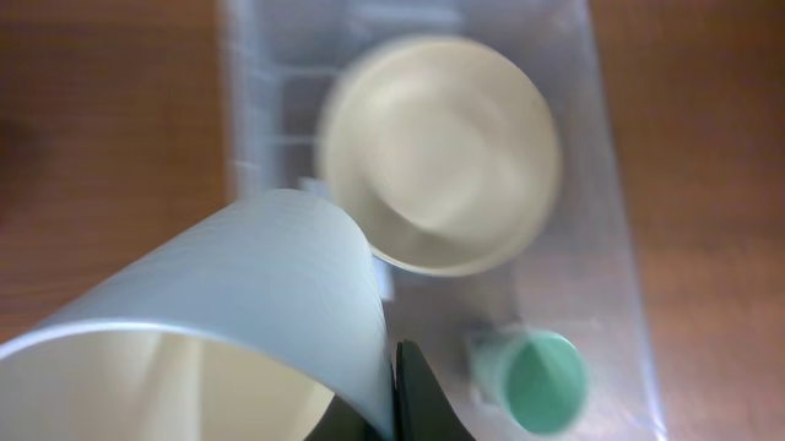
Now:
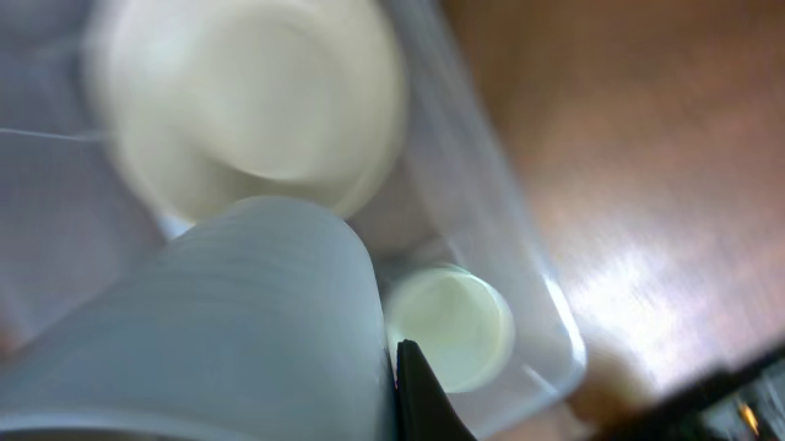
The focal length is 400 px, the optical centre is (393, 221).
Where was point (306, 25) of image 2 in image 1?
[480, 120]
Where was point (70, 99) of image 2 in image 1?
[279, 106]
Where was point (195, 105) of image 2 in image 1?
[377, 146]
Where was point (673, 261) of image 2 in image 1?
[706, 415]
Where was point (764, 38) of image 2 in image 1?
out of view
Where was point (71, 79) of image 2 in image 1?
[287, 92]
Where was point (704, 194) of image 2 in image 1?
[741, 364]
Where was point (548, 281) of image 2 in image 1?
[599, 393]
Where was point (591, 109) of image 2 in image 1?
[663, 260]
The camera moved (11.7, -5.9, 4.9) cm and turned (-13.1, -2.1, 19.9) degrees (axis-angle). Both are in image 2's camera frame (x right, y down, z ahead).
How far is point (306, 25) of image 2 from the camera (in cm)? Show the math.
Same point in image 1: (480, 120)
Lens distortion: small
Corrected for the turn = (480, 120) rotated by (13.1, 2.1, -19.9) degrees = (444, -15)
Shift in x = 444 - 306 = 138 px
Pixels from centre = 444 - 393 = 51 px
Depth = (focal length × move right - pixels from centre × move ahead) / shift = (400 × 11.7 - 51 × 4.9) / 138 = (4680 - 249.9) / 138 = 4430.1 / 138 = 32.1 cm
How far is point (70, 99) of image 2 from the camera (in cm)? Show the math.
Same point in image 1: (279, 106)
Lens distortion: small
Corrected for the turn = (279, 106) rotated by (13.1, 2.1, -19.9) degrees = (235, 51)
Shift in x = 235 - 70 = 165 px
Pixels from centre = 235 - 393 = -158 px
Depth = (focal length × move right - pixels from centre × move ahead) / shift = (400 × 11.7 - (-158) × 4.9) / 165 = (4680 - (-774.2)) / 165 = 5454.2 / 165 = 33.1 cm
